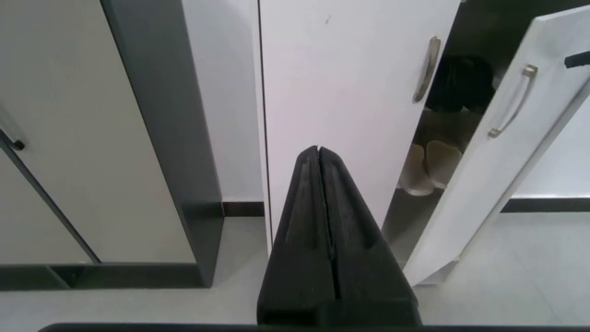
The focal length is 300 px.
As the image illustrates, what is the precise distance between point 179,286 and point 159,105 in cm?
57.7

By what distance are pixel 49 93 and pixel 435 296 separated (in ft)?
3.260

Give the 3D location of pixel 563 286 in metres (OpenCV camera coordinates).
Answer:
(0.794, 0.343, 0.899)

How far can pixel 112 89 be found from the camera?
1.421 feet

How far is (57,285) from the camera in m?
0.874

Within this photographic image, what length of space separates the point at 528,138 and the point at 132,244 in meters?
0.817

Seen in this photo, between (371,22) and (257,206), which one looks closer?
(371,22)

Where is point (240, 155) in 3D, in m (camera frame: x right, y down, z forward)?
(-0.154, -0.041, 0.893)

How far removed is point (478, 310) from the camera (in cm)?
85.2

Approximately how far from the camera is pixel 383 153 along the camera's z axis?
523 mm

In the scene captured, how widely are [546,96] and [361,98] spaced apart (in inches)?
9.88

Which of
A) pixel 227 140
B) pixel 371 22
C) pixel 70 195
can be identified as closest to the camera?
pixel 371 22

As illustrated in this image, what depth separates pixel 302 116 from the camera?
46.4cm

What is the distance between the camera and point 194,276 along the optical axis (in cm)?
82.7

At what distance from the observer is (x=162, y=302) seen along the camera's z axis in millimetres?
859

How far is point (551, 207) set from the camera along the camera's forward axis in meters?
1.080

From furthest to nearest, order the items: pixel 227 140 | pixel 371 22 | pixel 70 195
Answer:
pixel 227 140 > pixel 70 195 > pixel 371 22

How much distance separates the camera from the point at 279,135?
1.596 ft

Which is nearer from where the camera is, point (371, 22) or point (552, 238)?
point (371, 22)

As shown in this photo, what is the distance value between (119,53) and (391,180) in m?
0.475

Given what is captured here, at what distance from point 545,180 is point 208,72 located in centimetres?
111.4

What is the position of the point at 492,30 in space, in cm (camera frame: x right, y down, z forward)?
(41.9, -29.0, 64.2)
